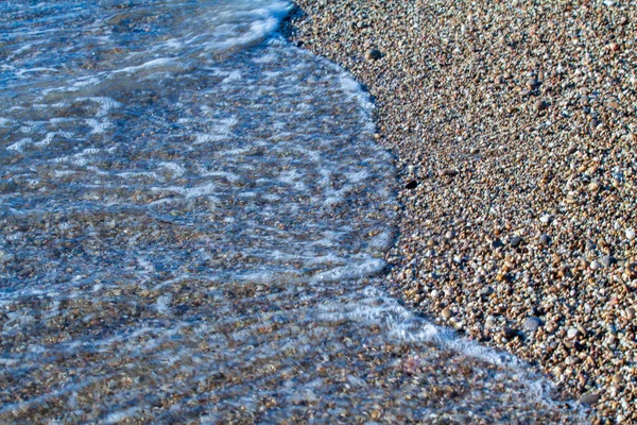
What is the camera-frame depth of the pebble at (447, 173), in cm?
507.8
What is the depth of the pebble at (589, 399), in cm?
341.8
